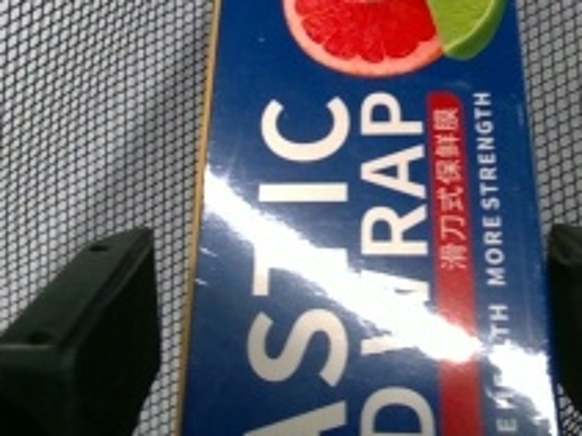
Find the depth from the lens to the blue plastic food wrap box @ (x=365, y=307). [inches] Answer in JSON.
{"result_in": 2.8}
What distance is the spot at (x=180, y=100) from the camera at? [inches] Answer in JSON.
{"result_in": 8.4}
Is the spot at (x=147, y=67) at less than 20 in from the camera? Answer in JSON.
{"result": true}
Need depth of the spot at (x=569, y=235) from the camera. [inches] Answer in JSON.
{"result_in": 3.4}
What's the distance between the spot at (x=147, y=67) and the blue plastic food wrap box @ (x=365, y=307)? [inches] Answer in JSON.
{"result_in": 6.8}
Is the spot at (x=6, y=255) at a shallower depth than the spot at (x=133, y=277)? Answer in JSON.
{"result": false}
